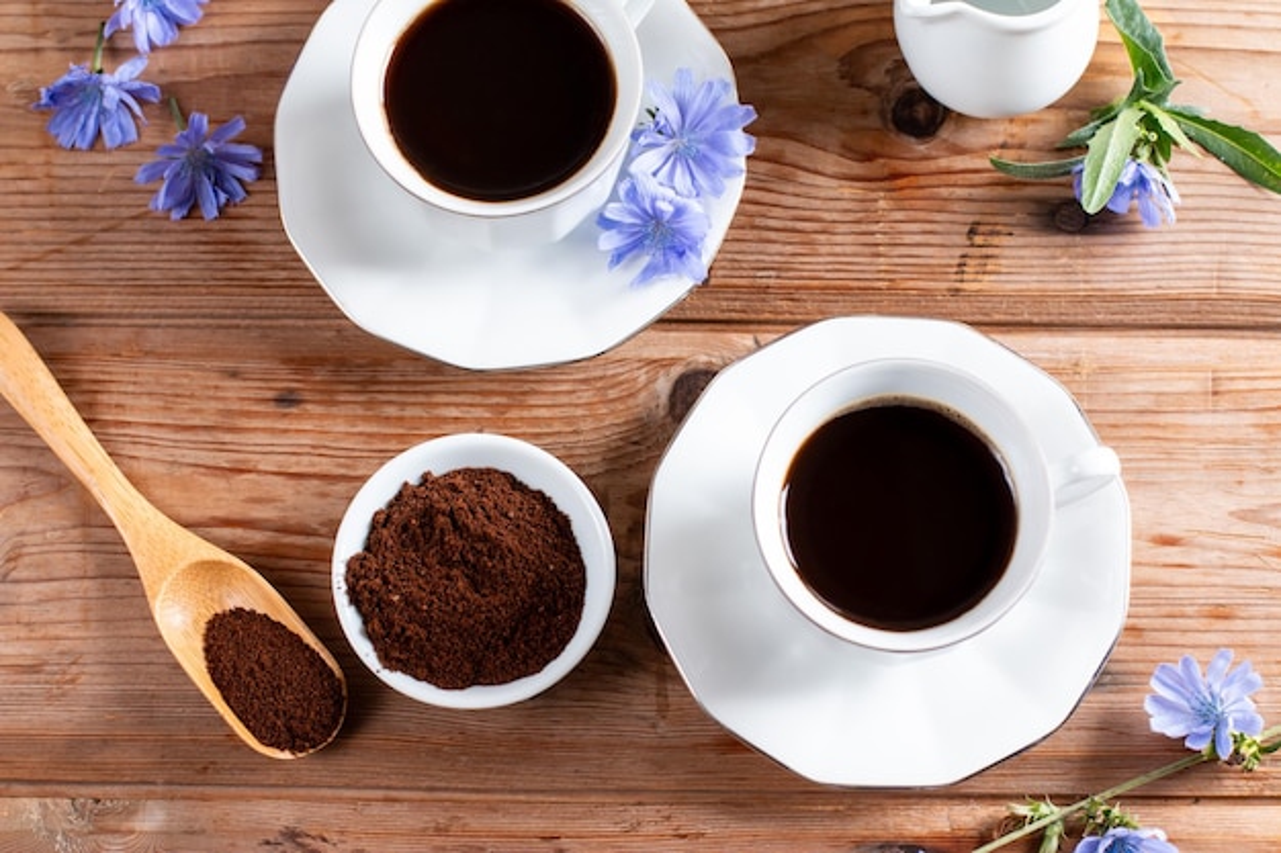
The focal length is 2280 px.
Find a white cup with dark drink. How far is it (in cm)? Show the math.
Pixel: (909, 502)
Edges: (754, 518), (1118, 473)
Apparent size = √((1118 - 754)² + (518 - 473)²) = 367 px
Real size ≈ 10.7 cm
Distance from the camera = focal length × real size / apparent size = 2280 × 10.7 / 367 = 66.5 cm
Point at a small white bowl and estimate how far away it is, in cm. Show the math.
Pixel: (533, 477)
Edges: (338, 528), (614, 579)
Apparent size = √((614 - 338)² + (579 - 528)²) = 281 px
Real size ≈ 8.6 cm
Distance from the camera = focal length × real size / apparent size = 2280 × 8.6 / 281 = 69.8 cm
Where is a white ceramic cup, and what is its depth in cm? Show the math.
Pixel: (985, 424)
Edges: (756, 489), (1116, 477)
Apparent size = √((1116 - 756)² + (489 - 477)²) = 360 px
Real size ≈ 10.2 cm
Distance from the camera = focal length × real size / apparent size = 2280 × 10.2 / 360 = 64.6 cm
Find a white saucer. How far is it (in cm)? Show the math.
Pixel: (842, 678)
Edges: (653, 481), (1087, 686)
Apparent size = √((1087 - 653)² + (686 - 481)²) = 480 px
Real size ≈ 14.2 cm
Distance from the camera = focal length × real size / apparent size = 2280 × 14.2 / 480 = 67.5 cm
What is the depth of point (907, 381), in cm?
65.3
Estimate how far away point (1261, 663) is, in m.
0.712
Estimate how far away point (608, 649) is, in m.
0.714
